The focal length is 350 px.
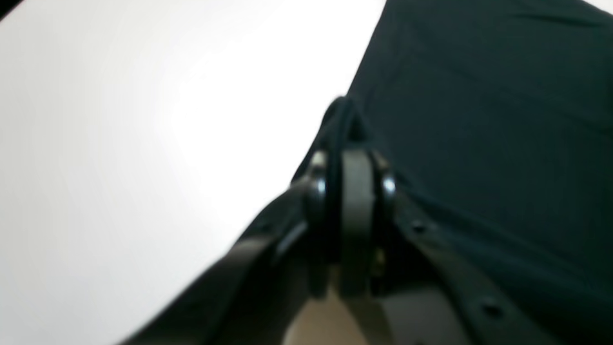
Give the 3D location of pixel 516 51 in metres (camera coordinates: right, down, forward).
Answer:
(0.199, -0.114, 0.319)

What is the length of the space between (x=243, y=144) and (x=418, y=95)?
0.143 metres

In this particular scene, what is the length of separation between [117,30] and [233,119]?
121 millimetres

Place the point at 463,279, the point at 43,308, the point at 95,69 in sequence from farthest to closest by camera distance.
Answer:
the point at 95,69
the point at 43,308
the point at 463,279

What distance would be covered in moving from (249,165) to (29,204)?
0.430 feet

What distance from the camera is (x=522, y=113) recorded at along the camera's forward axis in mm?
277

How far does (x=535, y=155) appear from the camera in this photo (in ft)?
0.849

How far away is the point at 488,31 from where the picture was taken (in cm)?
33.2

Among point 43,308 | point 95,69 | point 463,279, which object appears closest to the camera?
point 463,279

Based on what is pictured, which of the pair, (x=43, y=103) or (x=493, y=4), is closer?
(x=43, y=103)

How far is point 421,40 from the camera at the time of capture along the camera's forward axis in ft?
1.032

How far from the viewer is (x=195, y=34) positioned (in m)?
0.304

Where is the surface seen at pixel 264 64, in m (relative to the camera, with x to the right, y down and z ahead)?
(-0.033, -0.087, 0.296)

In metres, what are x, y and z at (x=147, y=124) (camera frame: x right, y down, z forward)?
(-0.110, -0.033, 0.260)

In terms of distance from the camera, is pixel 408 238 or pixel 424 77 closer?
pixel 408 238

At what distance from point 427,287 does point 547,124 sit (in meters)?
0.274

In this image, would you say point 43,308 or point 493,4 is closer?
point 43,308

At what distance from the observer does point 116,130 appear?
0.840ft

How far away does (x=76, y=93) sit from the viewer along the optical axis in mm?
266

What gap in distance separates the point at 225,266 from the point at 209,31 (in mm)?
276

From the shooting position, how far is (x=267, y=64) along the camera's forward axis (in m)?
0.296

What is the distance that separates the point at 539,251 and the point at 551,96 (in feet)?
0.486

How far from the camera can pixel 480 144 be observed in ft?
0.856
